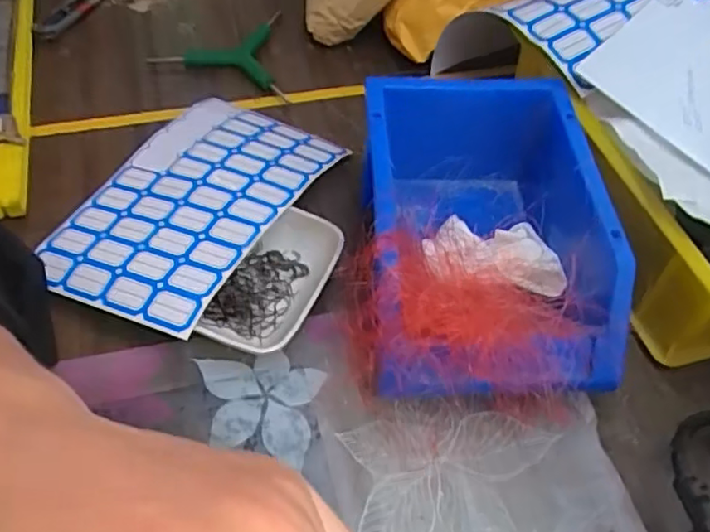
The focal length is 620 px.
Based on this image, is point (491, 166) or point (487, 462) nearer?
point (487, 462)

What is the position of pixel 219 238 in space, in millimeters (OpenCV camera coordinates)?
(-77, -16, 353)

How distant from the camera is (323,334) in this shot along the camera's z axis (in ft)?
1.155

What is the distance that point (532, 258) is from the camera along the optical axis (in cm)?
34.1

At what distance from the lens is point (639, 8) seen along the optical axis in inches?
15.17

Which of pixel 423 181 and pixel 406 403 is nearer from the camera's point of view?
pixel 406 403

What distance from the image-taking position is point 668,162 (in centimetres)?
34.2

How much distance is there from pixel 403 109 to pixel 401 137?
2.3cm

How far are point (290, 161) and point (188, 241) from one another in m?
0.096

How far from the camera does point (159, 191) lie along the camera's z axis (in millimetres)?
386

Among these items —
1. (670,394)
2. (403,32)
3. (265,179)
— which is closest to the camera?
(670,394)

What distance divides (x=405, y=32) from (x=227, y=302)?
277 mm

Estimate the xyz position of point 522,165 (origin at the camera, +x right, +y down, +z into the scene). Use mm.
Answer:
(112, -67, 418)

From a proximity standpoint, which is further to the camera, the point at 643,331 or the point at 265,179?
the point at 265,179

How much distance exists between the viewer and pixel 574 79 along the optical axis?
14.59 inches

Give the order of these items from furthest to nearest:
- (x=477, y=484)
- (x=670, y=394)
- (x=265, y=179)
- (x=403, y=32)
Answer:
(x=403, y=32)
(x=265, y=179)
(x=670, y=394)
(x=477, y=484)

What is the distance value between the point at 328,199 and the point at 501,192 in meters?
0.119

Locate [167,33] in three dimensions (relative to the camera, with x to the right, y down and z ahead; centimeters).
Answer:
(-15.8, -19.6, 52.4)

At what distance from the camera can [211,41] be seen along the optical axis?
52.3 centimetres

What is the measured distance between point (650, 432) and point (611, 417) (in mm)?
22

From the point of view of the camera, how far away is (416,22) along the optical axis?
489mm

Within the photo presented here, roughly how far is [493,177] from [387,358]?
19.9cm

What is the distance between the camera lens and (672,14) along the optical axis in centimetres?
38.4
